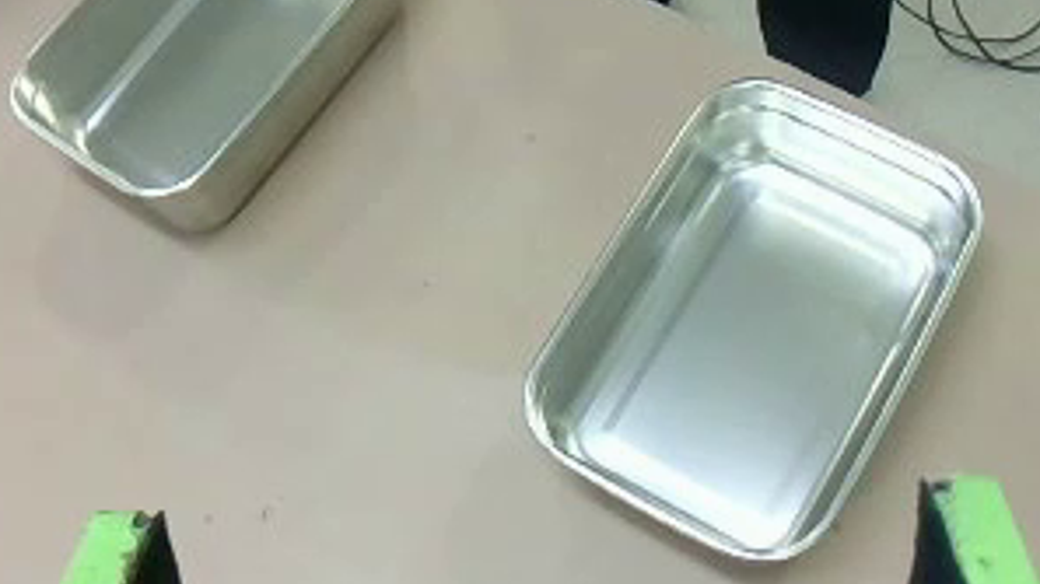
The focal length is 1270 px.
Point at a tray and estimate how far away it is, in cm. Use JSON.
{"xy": [723, 379], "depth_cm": 52.2}
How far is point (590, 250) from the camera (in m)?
0.56
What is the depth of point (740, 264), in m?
0.54
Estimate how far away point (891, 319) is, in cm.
52.2
